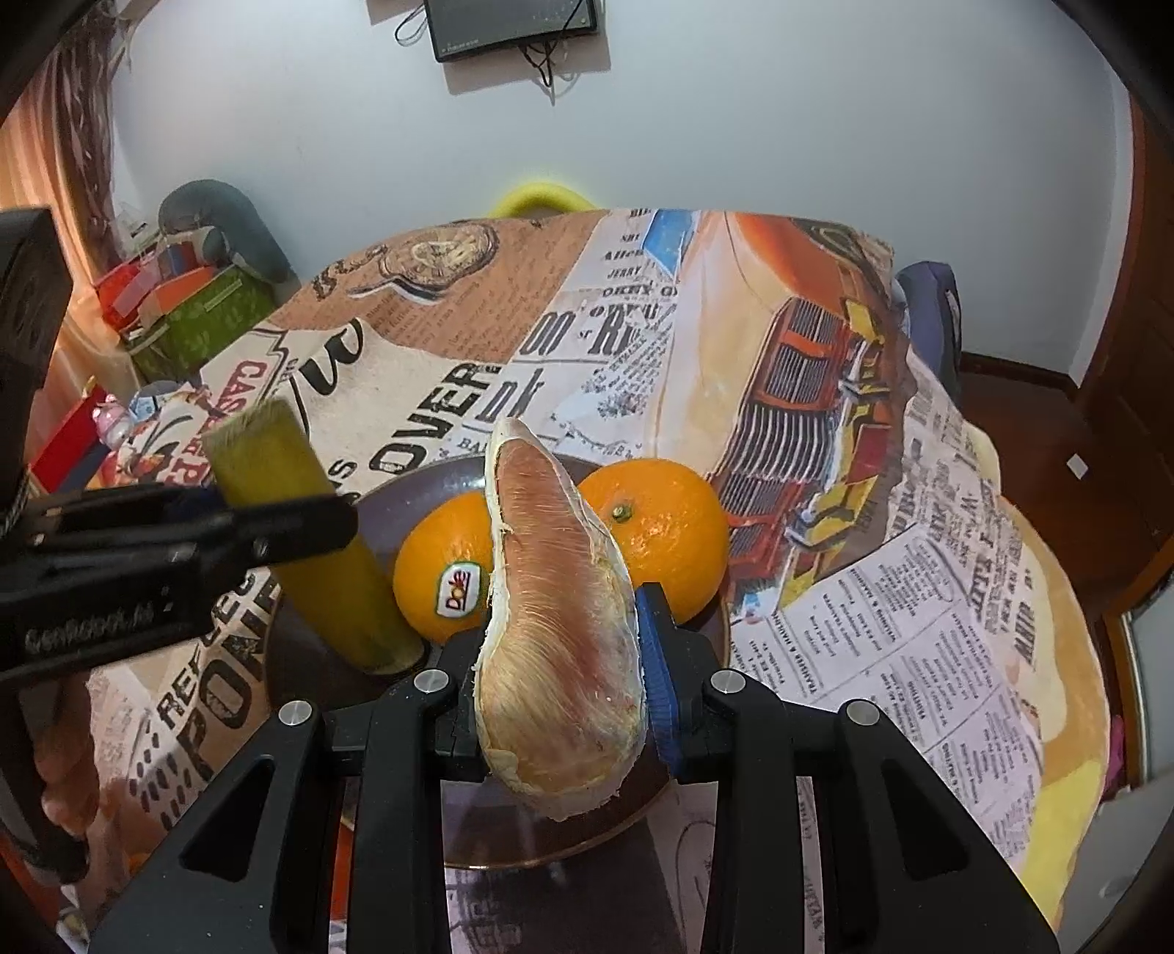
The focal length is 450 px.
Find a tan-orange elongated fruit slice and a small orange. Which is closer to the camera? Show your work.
Tan-orange elongated fruit slice: pixel (560, 680), depth ≈ 7.5 cm
Small orange: pixel (666, 518), depth ≈ 14.9 cm
Depths: 7.5 < 14.9
Answer: tan-orange elongated fruit slice
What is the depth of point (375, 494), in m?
0.22
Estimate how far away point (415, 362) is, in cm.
34.2
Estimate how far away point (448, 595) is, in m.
0.14
